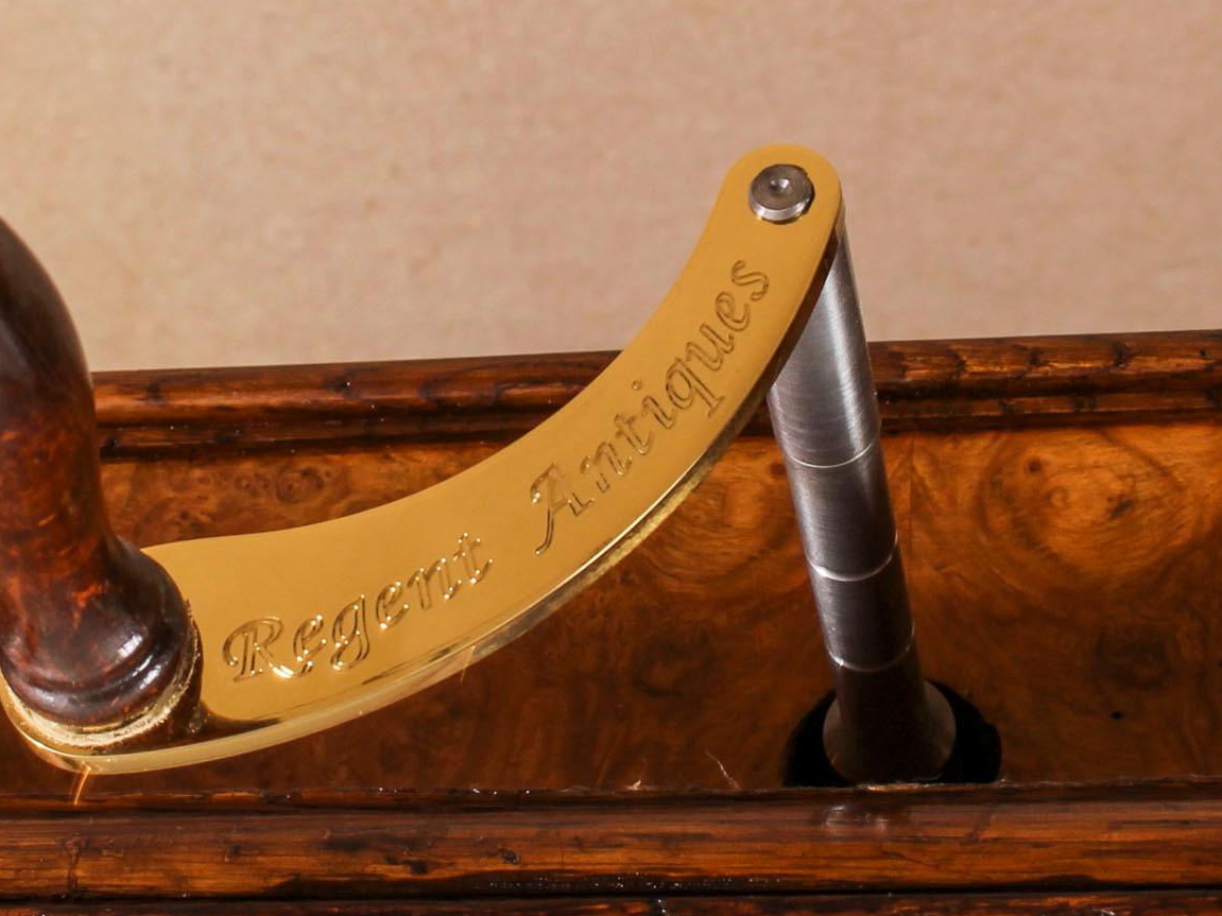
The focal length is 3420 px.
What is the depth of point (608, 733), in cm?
56.1
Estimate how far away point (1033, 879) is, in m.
0.450
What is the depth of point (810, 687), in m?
0.564
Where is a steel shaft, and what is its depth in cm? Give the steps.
Position in the image: (857, 545)
Edge pixels: (754, 189), (893, 777)
Apparent size = √((893 - 754)² + (777 - 189)²) = 604 px
True size ≈ 8.8 cm
Distance = focal length × true size / apparent size = 3420 × 8.8 / 604 = 49.8 cm
